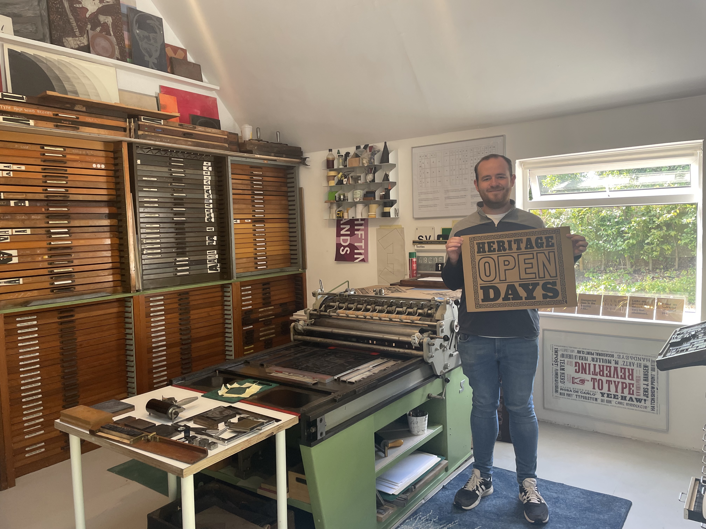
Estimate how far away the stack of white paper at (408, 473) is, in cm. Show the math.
Opposite edges: (380, 491), (429, 453)
Actual size ≈ 32.5 cm
Size in the image = sqrt((429 - 380)^2 + (491 - 453)^2) = 62 px
Focal length ≈ 490 px
Depth = focal length * actual size / size in the image = 490 * 32.5 / 62 = 256.9 cm
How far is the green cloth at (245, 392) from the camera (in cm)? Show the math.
Opposite edges: (203, 395), (278, 385)
Actual size ≈ 33.1 cm
Size in the image = sqrt((278 - 203)^2 + (395 - 385)^2) = 76 px
Depth = focal length * actual size / size in the image = 490 * 33.1 / 76 = 213.4 cm
